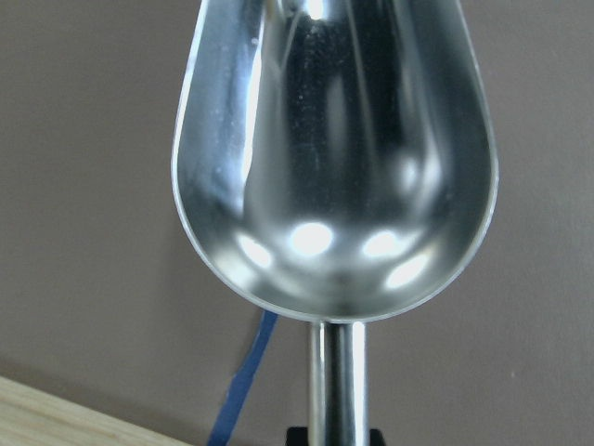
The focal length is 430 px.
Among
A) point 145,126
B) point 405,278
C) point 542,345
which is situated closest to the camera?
point 405,278

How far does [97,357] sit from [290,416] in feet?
0.36

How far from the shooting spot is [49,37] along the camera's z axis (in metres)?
0.25

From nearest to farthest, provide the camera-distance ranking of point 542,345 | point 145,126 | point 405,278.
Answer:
point 405,278 < point 542,345 < point 145,126

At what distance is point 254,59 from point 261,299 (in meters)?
0.07

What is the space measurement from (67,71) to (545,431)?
0.32 metres

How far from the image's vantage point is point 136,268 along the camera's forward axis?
23.8 cm

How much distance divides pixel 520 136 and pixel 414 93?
0.12m

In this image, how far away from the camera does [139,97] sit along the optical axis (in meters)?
0.24

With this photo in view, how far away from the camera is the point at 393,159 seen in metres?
0.13

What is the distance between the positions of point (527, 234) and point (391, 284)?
0.451 ft

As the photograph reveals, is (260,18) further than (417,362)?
No

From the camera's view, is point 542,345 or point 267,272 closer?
point 267,272

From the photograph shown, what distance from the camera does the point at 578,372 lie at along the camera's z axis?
0.712 feet

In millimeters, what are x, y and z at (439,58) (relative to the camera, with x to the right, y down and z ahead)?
(45, -52, 137)

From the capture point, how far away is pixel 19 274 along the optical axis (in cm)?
24.2

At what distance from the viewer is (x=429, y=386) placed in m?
0.22

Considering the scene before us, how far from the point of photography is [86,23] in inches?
9.69

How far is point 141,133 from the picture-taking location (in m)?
0.24

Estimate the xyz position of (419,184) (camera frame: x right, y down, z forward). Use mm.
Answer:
(36, -11, 128)

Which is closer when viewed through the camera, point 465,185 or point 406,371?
point 465,185

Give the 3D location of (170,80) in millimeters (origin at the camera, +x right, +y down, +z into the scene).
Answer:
(-72, -79, 241)

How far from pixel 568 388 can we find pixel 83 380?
0.843ft
